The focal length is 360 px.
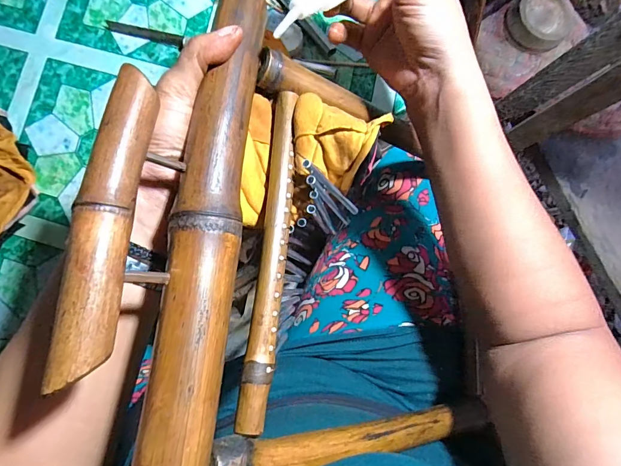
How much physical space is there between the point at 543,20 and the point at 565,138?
0.223 meters

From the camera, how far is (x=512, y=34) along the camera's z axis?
62.8 cm

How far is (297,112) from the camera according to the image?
26.1cm

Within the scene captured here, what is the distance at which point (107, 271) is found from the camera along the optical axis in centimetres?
17.5

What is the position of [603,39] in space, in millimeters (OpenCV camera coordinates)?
(353, -234, 405)

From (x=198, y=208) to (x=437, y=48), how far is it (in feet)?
0.622

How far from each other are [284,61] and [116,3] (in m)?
0.257

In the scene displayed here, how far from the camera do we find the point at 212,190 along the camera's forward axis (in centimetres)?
21.0

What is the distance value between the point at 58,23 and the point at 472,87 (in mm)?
426

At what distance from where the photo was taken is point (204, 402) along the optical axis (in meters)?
0.189

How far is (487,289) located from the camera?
27.5 centimetres

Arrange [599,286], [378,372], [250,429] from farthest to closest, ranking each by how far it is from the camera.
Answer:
[599,286]
[378,372]
[250,429]

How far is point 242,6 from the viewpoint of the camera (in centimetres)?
24.4

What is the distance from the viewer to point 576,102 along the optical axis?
0.447 m

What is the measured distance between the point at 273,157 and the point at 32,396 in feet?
0.647

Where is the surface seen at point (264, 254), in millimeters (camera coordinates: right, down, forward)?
(-30, 14, 245)

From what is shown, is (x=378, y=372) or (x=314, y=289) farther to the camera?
(x=314, y=289)

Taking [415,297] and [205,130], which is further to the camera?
[415,297]

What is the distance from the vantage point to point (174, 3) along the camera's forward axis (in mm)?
385

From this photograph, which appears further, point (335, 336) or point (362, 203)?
point (362, 203)

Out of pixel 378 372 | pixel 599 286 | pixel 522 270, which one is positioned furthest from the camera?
pixel 599 286

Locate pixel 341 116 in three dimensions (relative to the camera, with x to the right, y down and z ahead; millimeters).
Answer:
(22, -83, 252)

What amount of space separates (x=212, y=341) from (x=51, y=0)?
16.89 inches
